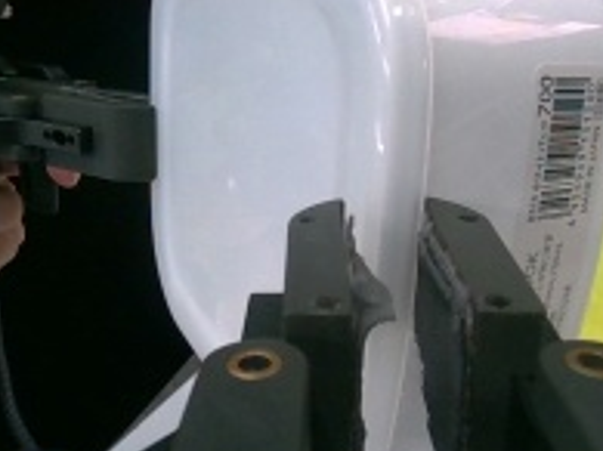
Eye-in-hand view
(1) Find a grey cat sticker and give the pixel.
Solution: I'd need a view that shows the grey cat sticker, and this one doesn't.
(2) Can you see the barcode sticker? Reply YES or NO.
Solution: YES
